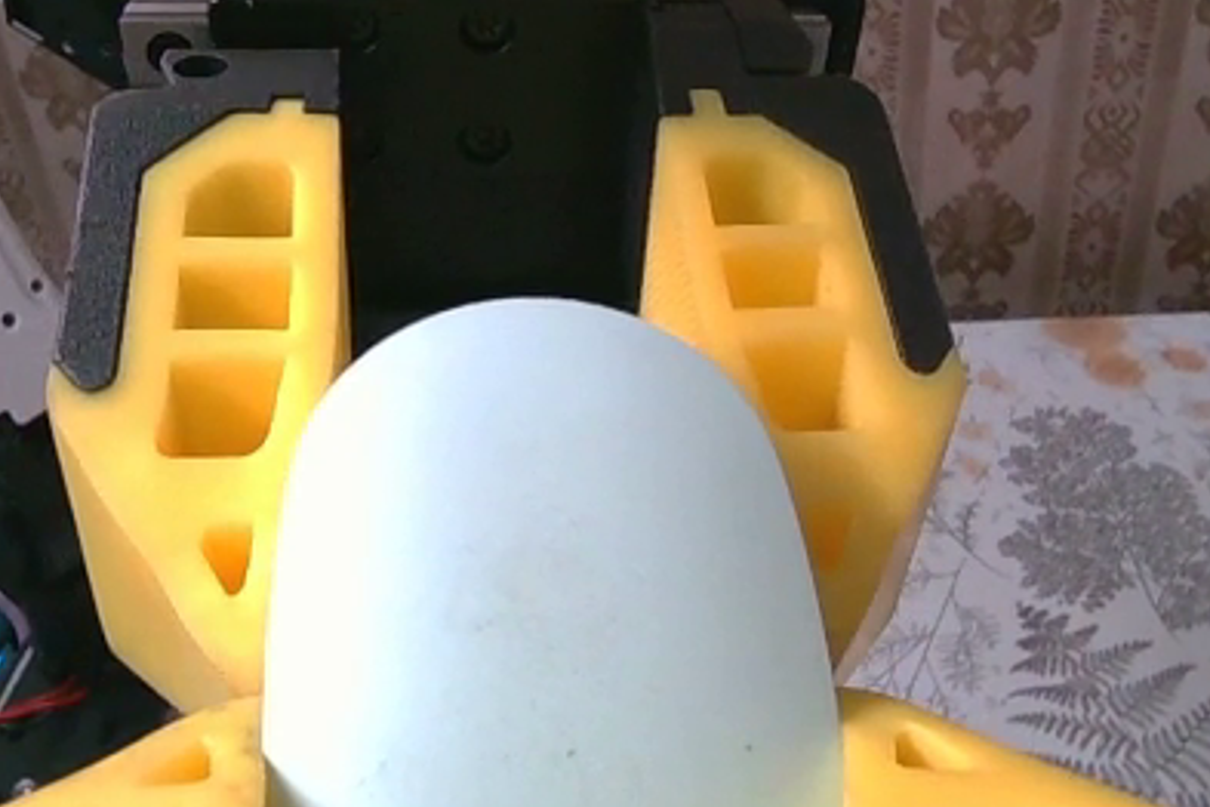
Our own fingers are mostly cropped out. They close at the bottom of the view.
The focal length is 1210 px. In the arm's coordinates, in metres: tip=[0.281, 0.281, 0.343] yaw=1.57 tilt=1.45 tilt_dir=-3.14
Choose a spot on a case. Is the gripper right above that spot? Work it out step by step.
Case: pixel (549, 682)
Where the gripper would land: (547, 768)
Error right in the image: about 0.001 m
Error up in the image: about -0.006 m, after correcting for the viewing angle (in raw pixels, the point is above the landing spot)
Image right, in the arm's axes = (cos(yaw), sin(yaw)) = (cos(1.57), sin(1.57)) = (0.001, 1.000)
Image up, in the arm's axes = (-sin(yaw), cos(yaw)) = (-1.000, 0.001)
Move = error right * image right + error up * image up = 0.001 * (0.001, 1.000) + (-0.006) * (-1.000, 0.001) = (0.006, 0.001) m
Target = tip + move = (0.281, 0.281) + (0.006, 0.001) = (0.287, 0.282) m
Length of the move = sqrt(0.006^2 + 0.001^2) = 0.006 m
Lined up (within 0.02 m)? 0.006 < 0.02, so yes
